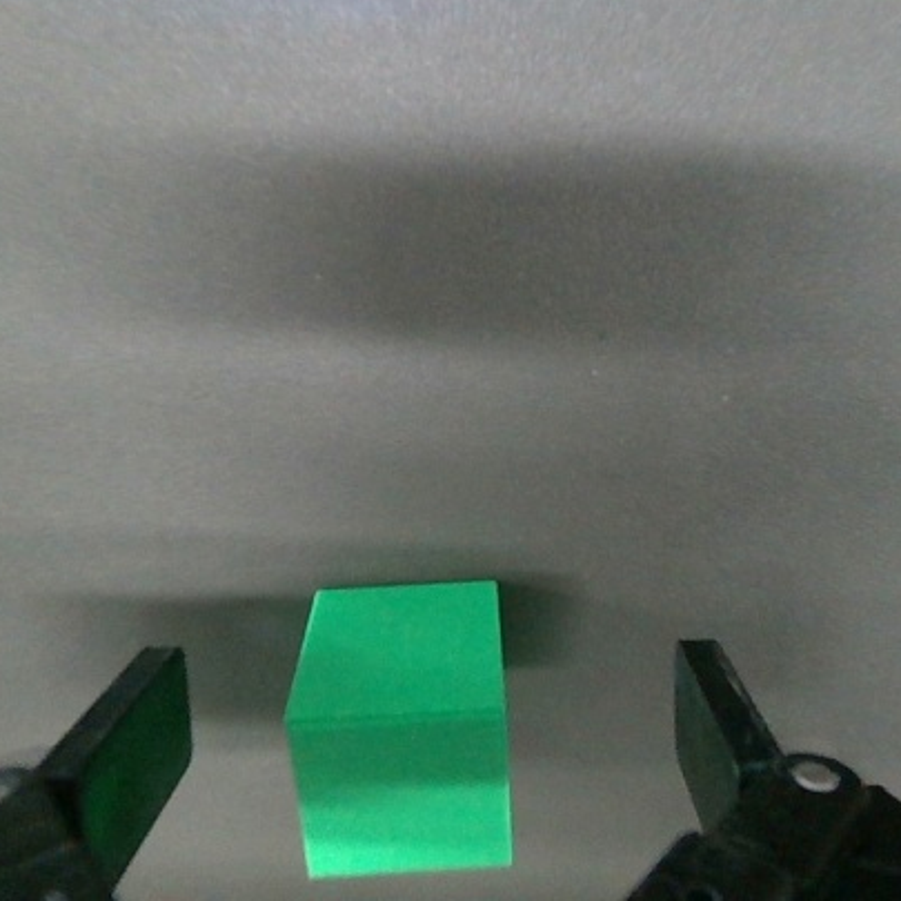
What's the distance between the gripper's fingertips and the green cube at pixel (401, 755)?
0.027 metres.
